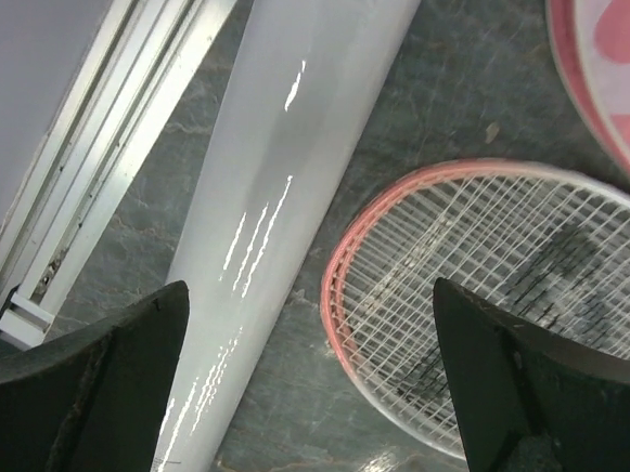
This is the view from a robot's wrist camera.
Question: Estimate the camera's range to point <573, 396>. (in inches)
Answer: Estimated at 2.7 inches.

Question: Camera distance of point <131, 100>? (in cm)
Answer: It's 24.9 centimetres away.

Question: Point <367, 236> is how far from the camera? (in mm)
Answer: Somewhere near 251 millimetres.

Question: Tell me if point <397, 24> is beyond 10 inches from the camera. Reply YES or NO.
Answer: NO

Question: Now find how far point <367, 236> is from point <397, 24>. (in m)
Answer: I'd say 0.117 metres.

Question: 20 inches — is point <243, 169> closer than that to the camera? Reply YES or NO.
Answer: YES

